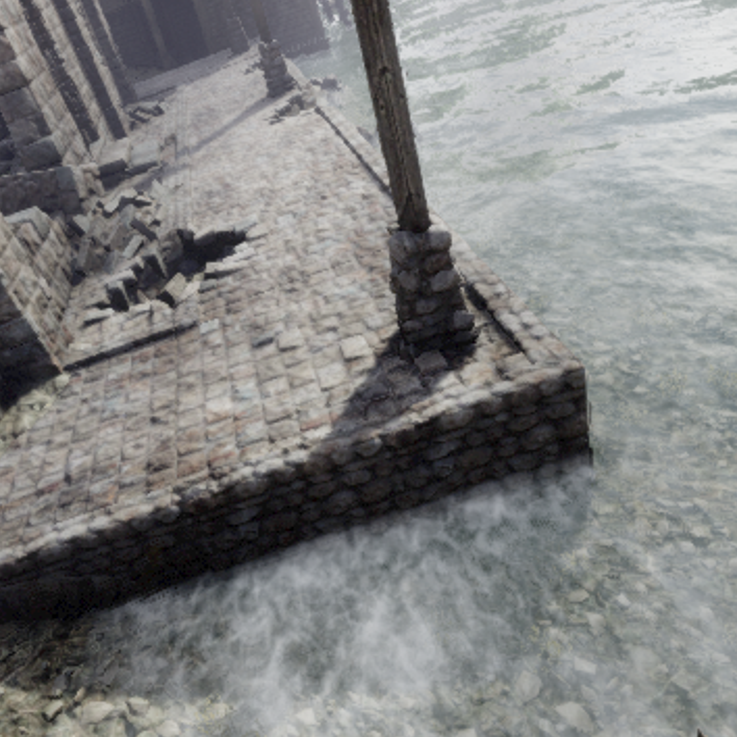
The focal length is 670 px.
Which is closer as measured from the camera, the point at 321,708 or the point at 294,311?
the point at 321,708

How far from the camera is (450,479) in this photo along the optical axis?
21.7 feet

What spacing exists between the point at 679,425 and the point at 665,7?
21258mm

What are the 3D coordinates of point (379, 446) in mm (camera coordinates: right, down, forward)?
(82, 754, 6187)

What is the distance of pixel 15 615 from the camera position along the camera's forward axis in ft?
20.2

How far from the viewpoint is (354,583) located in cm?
659

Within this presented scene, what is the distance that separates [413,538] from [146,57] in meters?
36.8

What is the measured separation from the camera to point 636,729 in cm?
521

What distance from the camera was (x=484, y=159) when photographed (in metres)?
16.7

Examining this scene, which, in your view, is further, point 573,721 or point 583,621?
point 583,621

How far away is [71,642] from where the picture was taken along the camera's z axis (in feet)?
20.0

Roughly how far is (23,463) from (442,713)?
537 cm

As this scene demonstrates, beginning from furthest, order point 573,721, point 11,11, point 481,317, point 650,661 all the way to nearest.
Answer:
1. point 11,11
2. point 481,317
3. point 650,661
4. point 573,721

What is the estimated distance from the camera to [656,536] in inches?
264

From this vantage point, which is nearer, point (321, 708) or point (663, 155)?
point (321, 708)

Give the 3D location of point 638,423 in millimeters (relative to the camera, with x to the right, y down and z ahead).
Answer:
(3101, 702, 8163)

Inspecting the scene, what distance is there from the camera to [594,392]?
28.7 feet

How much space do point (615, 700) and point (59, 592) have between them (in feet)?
16.9

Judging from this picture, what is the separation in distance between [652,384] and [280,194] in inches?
289

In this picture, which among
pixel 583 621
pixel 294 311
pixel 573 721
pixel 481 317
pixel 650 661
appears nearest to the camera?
pixel 573 721

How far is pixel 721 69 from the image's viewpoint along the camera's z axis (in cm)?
1819

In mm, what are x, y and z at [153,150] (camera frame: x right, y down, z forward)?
(-5688, -5573, 17537)

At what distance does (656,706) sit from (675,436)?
11.1 feet
